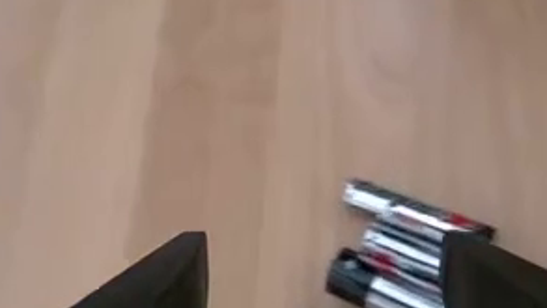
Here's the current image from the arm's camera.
- Tell me the distance from the viewpoint to the spot at pixel x=279, y=126. I need it in centimetres. Digits only.
= 20.1
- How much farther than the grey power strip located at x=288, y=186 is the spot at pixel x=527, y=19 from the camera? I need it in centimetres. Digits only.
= Can't see any grey power strip.
- How much farther from the viewer is the spot at pixel x=385, y=15 than the spot at pixel x=458, y=288? I need it in centimetres. Digits only.
= 10.3
- Distance of the silver batteries located at x=381, y=301 from the lens? I need it in centimetres. Digits only.
= 16.2
